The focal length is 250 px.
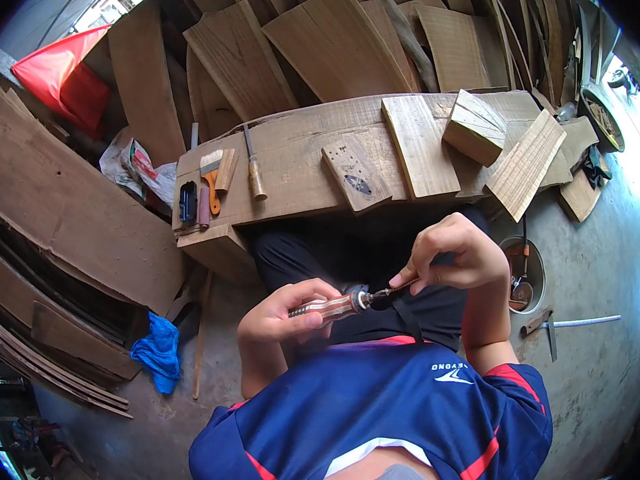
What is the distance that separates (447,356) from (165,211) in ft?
3.465

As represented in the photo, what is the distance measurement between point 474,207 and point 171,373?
1237 mm

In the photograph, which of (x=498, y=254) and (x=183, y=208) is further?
(x=183, y=208)

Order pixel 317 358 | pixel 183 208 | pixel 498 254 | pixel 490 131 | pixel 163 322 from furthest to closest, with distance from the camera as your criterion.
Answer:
1. pixel 163 322
2. pixel 183 208
3. pixel 490 131
4. pixel 317 358
5. pixel 498 254

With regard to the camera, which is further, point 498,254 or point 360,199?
point 360,199

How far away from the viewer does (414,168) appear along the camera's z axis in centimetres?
50.0

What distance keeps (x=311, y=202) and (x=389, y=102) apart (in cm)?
32.8

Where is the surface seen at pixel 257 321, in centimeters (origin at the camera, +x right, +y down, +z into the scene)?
(-7.6, 9.9, 28.1)

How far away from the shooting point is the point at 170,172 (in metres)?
0.783

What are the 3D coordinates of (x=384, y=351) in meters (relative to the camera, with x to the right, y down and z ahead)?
(0.084, 0.141, 0.283)

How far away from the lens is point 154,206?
0.857 metres

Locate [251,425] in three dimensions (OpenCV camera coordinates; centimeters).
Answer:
(-7.0, 19.3, 19.5)

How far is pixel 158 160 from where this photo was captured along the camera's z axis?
0.749 m

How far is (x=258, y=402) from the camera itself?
0.232m

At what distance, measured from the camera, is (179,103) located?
2.290 feet

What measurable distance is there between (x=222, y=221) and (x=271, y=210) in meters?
0.132

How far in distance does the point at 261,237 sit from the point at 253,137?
0.280 meters

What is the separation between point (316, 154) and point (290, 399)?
51.8 centimetres

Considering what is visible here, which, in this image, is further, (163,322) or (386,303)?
(163,322)

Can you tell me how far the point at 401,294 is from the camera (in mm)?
545

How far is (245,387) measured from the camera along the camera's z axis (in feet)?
1.180

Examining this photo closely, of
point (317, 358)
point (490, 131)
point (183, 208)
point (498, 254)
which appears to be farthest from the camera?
point (183, 208)

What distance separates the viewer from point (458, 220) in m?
0.207
